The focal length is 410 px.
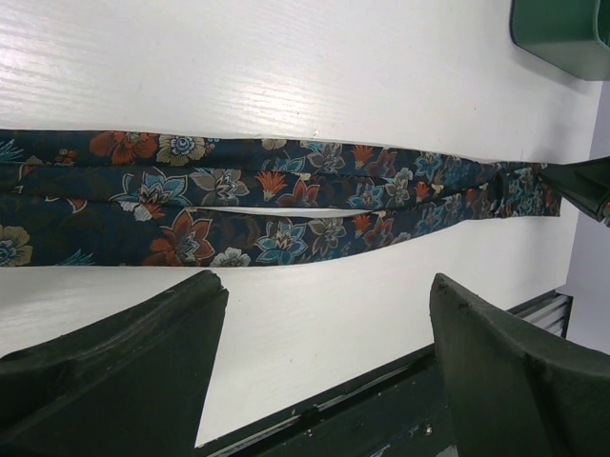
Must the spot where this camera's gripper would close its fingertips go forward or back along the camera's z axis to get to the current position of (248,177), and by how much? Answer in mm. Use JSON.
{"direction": "forward", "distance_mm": 86}

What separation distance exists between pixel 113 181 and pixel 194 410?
0.371 feet

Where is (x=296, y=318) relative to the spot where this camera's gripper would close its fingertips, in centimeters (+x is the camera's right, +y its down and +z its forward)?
(-1.3, 4.4, 14.0)

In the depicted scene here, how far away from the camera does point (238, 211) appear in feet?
0.790

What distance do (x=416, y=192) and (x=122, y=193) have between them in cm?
23.6

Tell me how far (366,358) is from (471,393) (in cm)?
26.6

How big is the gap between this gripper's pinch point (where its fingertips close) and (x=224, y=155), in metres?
0.107

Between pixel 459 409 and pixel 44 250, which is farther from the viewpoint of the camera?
pixel 44 250

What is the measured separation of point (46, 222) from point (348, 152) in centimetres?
18.2

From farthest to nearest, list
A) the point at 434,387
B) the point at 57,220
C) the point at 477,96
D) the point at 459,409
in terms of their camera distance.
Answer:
the point at 434,387 → the point at 477,96 → the point at 57,220 → the point at 459,409

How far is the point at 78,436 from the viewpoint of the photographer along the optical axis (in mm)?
71

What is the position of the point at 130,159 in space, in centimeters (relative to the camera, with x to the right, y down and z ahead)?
(-8.0, -3.2, 19.7)

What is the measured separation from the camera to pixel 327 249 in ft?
0.951

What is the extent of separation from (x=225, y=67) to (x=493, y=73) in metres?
0.312

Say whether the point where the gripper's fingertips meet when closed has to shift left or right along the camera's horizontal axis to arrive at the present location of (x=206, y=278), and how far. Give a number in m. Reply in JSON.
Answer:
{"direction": "left", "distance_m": 0.039}

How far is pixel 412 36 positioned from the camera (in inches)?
12.56

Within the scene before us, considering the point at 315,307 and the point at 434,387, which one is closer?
the point at 315,307

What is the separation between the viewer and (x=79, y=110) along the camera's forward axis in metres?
0.183

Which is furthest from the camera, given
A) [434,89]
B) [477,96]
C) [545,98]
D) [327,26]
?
[545,98]

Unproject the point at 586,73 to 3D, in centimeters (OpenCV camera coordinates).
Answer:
(38.6, -21.3, 53.6)

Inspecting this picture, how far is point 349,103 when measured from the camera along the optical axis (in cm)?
28.7

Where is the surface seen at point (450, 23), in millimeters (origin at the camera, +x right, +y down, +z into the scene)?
(126, -178, 349)

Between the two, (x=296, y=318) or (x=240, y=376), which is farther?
(x=296, y=318)

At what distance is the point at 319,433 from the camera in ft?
1.078

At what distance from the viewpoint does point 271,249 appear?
0.839 ft

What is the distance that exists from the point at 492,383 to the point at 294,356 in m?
0.223

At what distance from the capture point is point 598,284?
71.4 cm
